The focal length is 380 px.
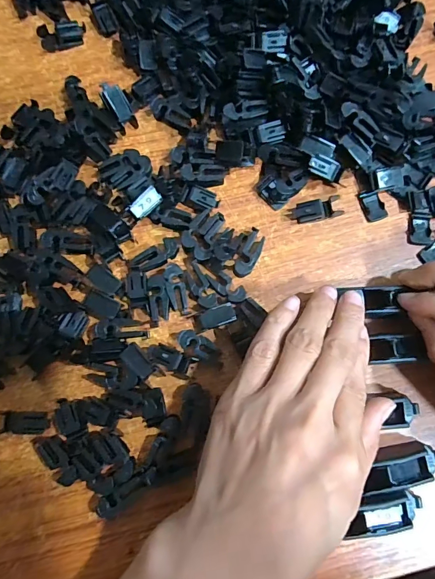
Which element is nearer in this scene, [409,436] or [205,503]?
[205,503]

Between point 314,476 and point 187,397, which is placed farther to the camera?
point 187,397

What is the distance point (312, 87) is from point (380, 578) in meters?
0.276

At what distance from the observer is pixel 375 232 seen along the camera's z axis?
234 millimetres

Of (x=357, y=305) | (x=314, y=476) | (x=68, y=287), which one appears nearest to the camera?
(x=314, y=476)

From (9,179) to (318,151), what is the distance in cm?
18.4

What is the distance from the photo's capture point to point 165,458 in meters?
0.201

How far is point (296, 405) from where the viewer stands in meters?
0.156

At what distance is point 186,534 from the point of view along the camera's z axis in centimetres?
15.6

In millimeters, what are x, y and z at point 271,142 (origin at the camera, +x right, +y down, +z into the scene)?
(32, -87, 226)

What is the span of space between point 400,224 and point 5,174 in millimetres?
243

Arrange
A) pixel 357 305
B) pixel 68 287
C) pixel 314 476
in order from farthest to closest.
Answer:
pixel 68 287 > pixel 357 305 > pixel 314 476

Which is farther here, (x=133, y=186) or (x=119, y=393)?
(x=133, y=186)

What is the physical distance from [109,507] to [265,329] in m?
0.121

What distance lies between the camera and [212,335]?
0.222 metres

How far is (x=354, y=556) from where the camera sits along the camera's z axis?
20.2 cm

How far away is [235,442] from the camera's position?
15.9 cm

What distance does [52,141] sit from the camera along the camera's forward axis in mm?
222

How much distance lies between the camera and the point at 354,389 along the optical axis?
0.174 meters

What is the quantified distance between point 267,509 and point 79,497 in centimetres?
11.6

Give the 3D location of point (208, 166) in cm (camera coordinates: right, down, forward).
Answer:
(-0.6, -7.4, 22.9)

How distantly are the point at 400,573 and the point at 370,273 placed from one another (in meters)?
0.164

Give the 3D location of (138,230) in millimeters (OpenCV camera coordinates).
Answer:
(-48, -36, 232)
